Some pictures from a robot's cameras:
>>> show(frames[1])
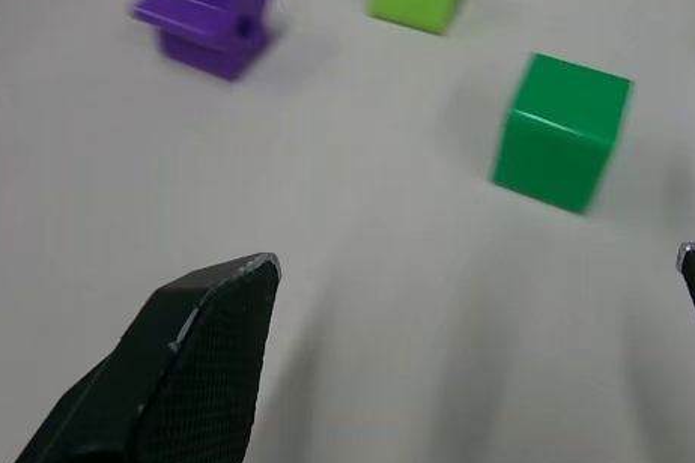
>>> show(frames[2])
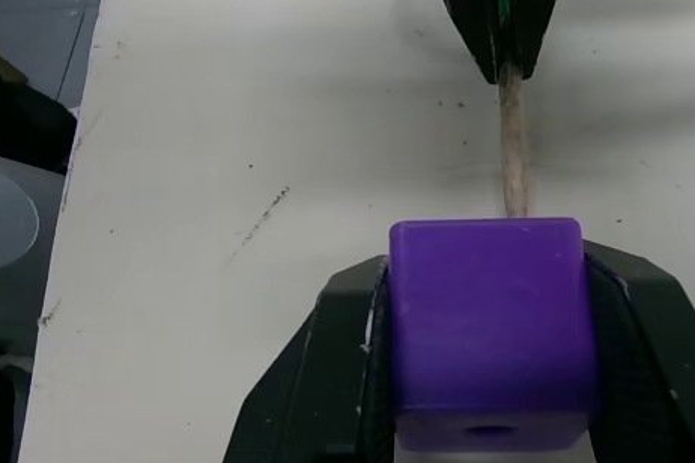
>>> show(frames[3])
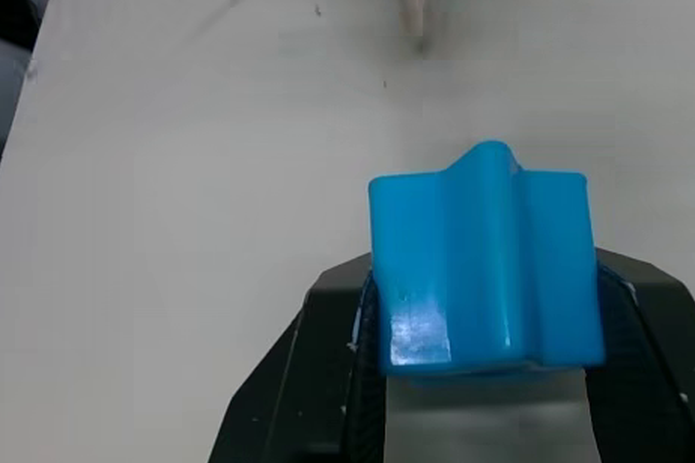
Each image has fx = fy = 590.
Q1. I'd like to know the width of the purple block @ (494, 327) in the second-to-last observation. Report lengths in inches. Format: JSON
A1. {"answer_in": 1.1}

